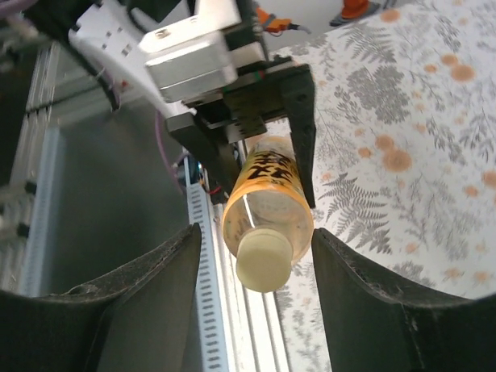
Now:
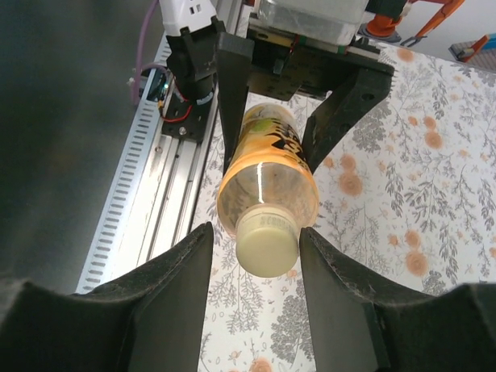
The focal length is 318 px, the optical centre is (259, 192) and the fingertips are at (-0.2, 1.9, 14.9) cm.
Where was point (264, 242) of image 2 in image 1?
[256, 260]
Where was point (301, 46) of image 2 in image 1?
[226, 93]
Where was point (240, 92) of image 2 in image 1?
[207, 151]
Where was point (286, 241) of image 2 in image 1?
[276, 255]
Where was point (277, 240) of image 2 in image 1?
[266, 255]
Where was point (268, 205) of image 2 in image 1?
[257, 228]
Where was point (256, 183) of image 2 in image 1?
[246, 213]
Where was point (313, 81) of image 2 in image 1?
[264, 108]
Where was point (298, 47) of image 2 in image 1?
[225, 95]
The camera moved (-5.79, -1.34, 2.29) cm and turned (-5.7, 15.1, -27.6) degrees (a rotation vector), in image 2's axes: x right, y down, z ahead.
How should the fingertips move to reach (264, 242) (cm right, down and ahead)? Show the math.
In image 1: (256, 260)
Lens distortion: small
Corrected for the turn = (256, 260) rotated by (5.7, -15.1, 27.6) degrees = (149, 201)
Shift in x = 149 - 264 = -115 px
Pixels from centre = 149 - 259 = -110 px
Depth = (focal length * move right - pixels from centre * move ahead) / shift = (318 * (-5.79) - (-110) * 2.29) / (-115) = (-1841.22 - (-251.9)) / (-115) = -1589.32 / (-115) = 13.8 cm
Right of the camera = (x - centre x) * depth / focal length = (264 - 259) * 13.8 / 318 = 0.2 cm
Down from the camera = (y - centre y) * depth / focal length = (242 - 192) * 13.8 / 318 = 2.2 cm
Offset = (right, down, depth) - fingertips = (0.2, 2.2, 13.8) - (-0.2, 1.9, 14.9) = (0.4, 0.3, -1.1) cm
Between the fingers? yes
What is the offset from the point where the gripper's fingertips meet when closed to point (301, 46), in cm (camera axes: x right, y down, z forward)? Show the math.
In image 1: (226, 93)
Lens distortion: small
Corrected for the turn = (226, 93) rotated by (5.7, -15.1, 27.6) degrees = (201, 28)
Shift in x = 201 - 301 = -100 px
Pixels from centre = 201 - 259 = -58 px
Depth = (focal length * move right - pixels from centre * move ahead) / shift = (318 * (-5.79) - (-58) * 2.29) / (-100) = (-1841.22 - (-132.82)) / (-100) = -1708.4 / (-100) = 17.1 cm
Right of the camera = (x - centre x) * depth / focal length = (301 - 259) * 17.1 / 318 = 2.3 cm
Down from the camera = (y - centre y) * depth / focal length = (46 - 192) * 17.1 / 318 = -7.9 cm
Offset = (right, down, depth) - fingertips = (2.3, -7.9, 17.1) - (-0.2, 1.9, 14.9) = (2.5, -9.8, 2.2) cm
Between the fingers? no
